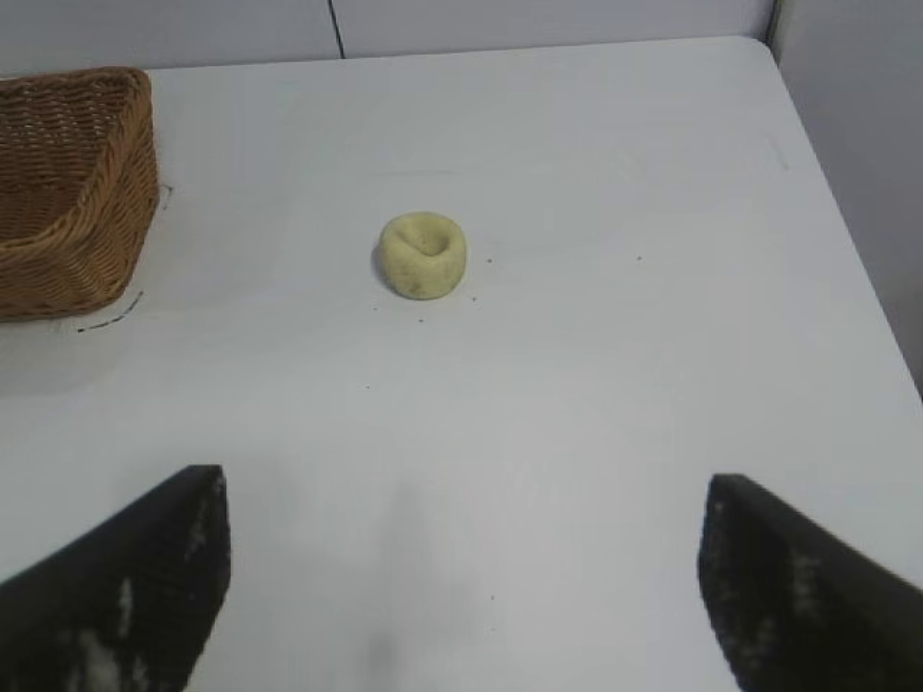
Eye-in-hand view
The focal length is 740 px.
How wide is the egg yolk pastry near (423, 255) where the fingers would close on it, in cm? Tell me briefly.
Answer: The egg yolk pastry near (423, 255) is approximately 6.0 centimetres in width.
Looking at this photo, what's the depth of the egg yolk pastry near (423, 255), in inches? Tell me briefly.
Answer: The z-distance from the camera to the egg yolk pastry near (423, 255) is 18.0 inches.
